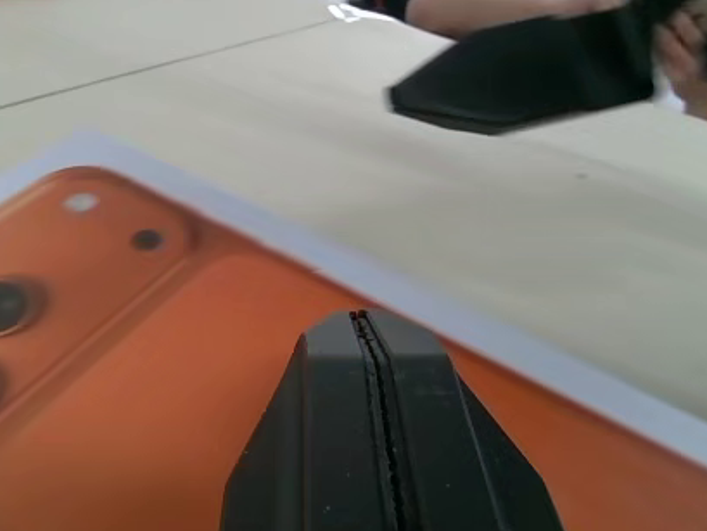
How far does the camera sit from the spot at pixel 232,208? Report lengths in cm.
around 16 cm
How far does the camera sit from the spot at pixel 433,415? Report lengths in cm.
around 7 cm
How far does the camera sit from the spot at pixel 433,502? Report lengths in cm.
around 6 cm
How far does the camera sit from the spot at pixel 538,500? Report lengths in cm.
around 6 cm
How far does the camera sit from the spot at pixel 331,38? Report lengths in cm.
around 49 cm
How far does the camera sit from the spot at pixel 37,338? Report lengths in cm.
around 12 cm
